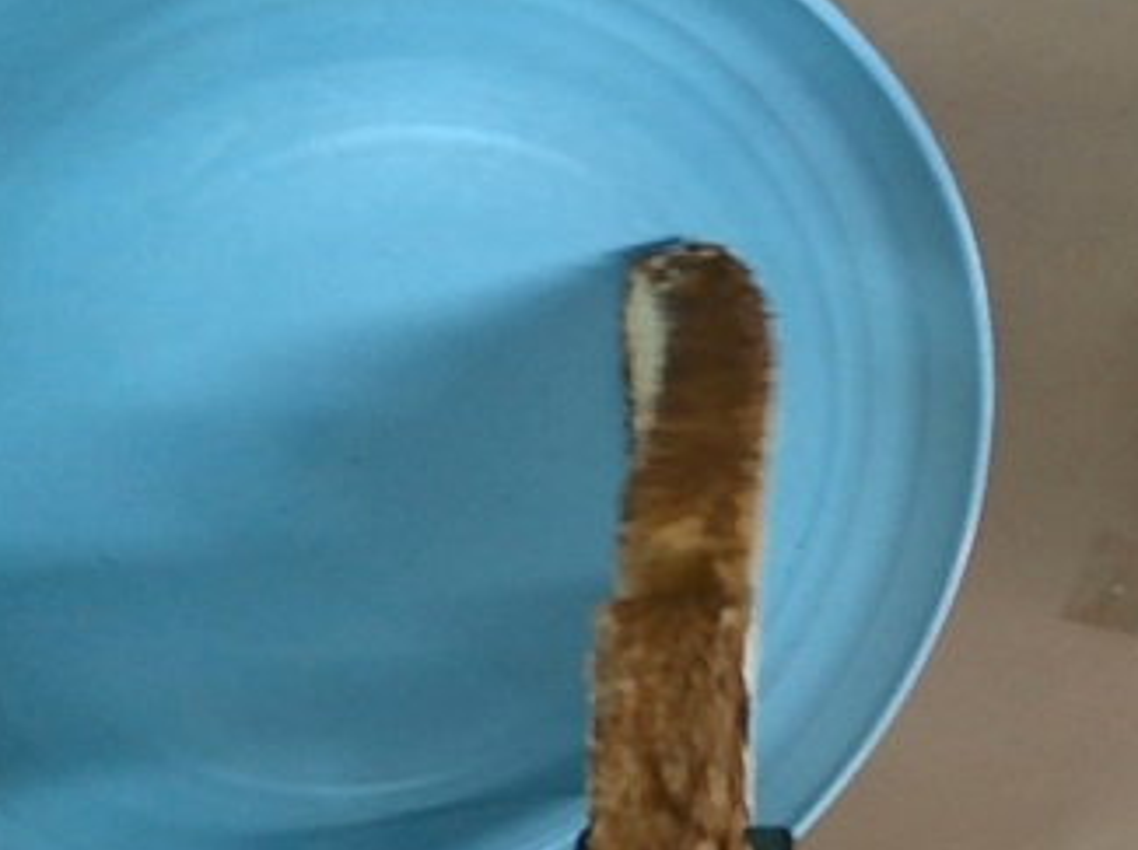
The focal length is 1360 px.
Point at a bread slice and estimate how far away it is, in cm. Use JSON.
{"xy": [674, 645], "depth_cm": 12.4}
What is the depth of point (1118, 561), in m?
0.332
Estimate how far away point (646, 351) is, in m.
0.170
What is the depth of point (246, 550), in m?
0.216
